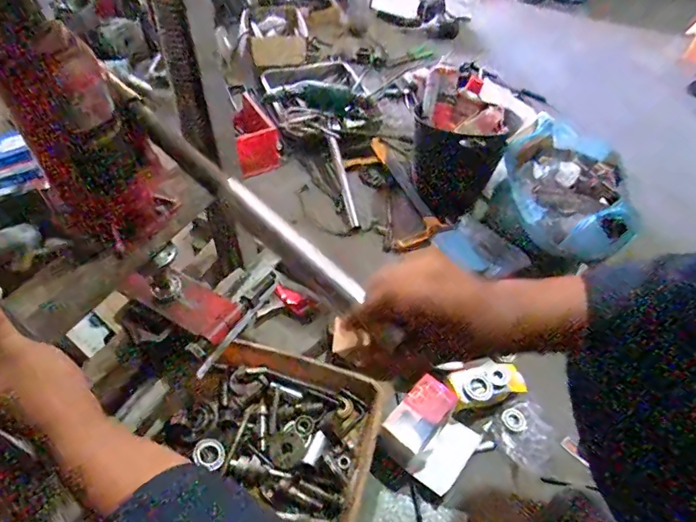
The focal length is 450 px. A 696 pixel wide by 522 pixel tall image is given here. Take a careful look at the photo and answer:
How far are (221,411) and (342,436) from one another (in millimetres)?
207

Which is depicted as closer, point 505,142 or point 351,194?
point 505,142

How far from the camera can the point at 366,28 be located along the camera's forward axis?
183.1 centimetres

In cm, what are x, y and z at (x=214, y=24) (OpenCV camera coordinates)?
(-42.8, -75.8, 143.5)

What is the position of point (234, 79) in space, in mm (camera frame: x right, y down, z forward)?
(-380, -608, 1501)

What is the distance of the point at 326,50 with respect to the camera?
1.60m

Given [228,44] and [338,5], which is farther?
[338,5]

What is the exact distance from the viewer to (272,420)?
2.380ft

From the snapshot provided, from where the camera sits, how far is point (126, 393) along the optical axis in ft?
2.30

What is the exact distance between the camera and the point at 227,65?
1.49 meters

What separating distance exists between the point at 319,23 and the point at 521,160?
1303mm

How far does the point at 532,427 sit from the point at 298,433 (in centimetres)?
38.1

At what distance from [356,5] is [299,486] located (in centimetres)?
175.9

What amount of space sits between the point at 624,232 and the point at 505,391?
34.7cm

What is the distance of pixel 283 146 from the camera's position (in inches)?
47.99

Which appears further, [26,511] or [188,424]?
[188,424]

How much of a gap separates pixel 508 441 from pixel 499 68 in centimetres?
228.1

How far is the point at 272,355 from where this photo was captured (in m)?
0.79

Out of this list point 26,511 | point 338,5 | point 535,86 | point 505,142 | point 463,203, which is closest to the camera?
point 26,511

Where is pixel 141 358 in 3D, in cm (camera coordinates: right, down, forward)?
(-33.7, 15.9, 73.0)

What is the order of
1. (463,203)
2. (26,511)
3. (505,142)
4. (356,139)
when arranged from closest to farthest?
(26,511)
(505,142)
(463,203)
(356,139)

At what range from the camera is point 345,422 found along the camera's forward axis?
729 millimetres

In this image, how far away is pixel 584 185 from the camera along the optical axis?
2.681 ft
